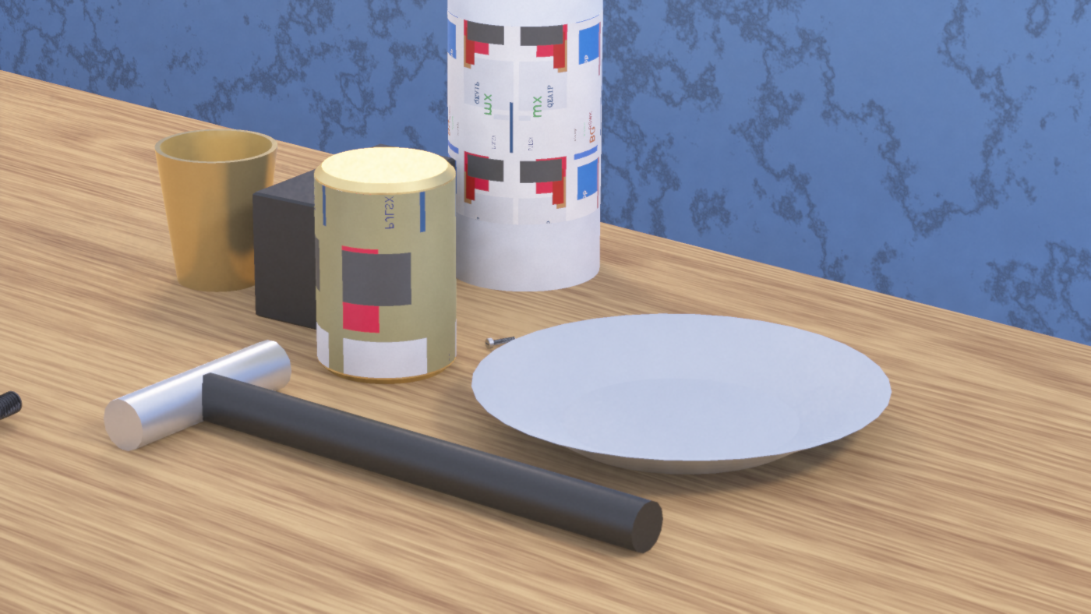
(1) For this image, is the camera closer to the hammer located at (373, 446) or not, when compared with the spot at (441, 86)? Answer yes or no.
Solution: yes
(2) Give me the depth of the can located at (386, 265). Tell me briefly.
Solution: It's roughly 1.63 metres from the lens.
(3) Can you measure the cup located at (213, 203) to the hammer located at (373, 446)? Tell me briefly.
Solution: 0.30 metres
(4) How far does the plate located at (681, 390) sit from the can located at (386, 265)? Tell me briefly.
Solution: That's roughly 0.17 metres.
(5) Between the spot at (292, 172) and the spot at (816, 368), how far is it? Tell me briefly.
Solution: It comes to 0.50 metres.
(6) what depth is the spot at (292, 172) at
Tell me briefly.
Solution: Its depth is about 2.02 metres.
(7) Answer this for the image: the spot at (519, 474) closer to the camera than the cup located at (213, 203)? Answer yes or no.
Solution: yes
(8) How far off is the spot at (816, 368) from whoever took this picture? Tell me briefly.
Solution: It's roughly 1.64 metres from the lens.
